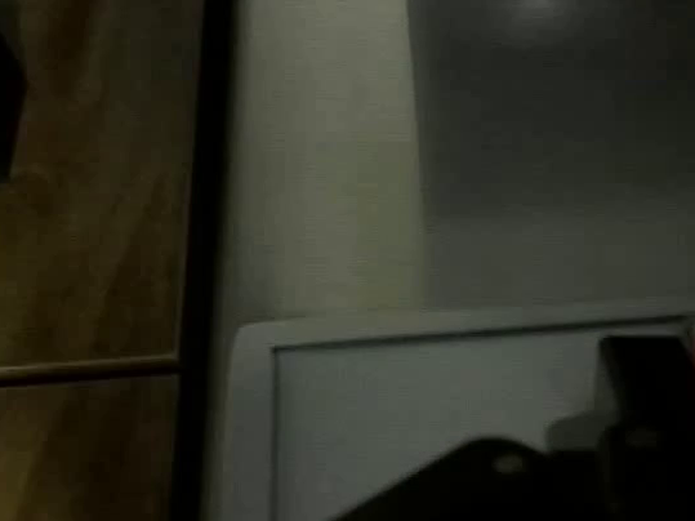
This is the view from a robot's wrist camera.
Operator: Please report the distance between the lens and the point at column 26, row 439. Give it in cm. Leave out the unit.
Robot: 21.0
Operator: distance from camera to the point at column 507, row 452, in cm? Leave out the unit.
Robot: 11.8
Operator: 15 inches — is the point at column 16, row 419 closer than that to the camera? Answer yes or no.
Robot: yes
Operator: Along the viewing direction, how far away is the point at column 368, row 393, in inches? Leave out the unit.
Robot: 7.0
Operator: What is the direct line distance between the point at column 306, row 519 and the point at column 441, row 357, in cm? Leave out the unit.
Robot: 3.9
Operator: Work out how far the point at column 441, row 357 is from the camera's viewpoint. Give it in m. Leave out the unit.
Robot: 0.179
